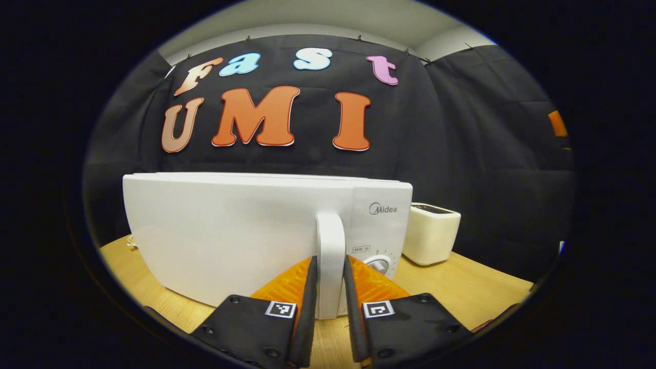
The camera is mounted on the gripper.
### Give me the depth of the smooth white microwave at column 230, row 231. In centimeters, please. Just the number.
12.8

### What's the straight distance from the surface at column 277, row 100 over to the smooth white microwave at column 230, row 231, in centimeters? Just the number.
67.1

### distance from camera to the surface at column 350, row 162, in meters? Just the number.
0.659

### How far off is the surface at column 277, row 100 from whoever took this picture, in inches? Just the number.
23.3

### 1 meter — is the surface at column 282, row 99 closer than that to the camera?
yes

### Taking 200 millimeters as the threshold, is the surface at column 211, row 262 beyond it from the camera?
no

